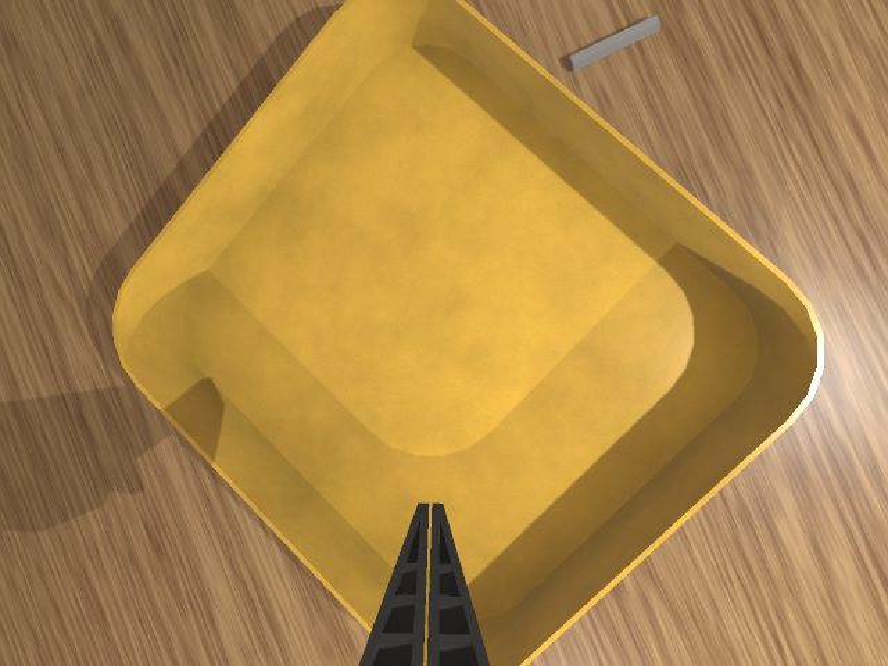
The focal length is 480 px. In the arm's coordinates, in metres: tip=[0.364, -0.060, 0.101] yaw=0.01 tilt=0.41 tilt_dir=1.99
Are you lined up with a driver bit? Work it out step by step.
Driver bit: at (613, 42)
Spot straight below the gripper: (478, 414)
Gap right in the image ≈ 0.067 m
Gap up in the image ≈ 0.207 m
Image right, in the arm's axes = (cos(yaw), sin(yaw)) = (cos(0.01), sin(0.01)) = (1.000, 0.010)
Image up, in the arm's axes = (-sin(yaw), cos(yaw)) = (-0.010, 1.000)
Move = gap right × image right + gap up × image up = 0.067 × (1.000, 0.010) + 0.207 × (-0.010, 1.000) = (0.065, 0.208) m
Goal = tip + move = (0.364, -0.060) + (0.065, 0.208) = (0.429, 0.148) m
Length of the move = √(0.065² + 0.208²) = 0.218 m
Lined up (within 0.02 m)? 0.218 ≥ 0.02, so no
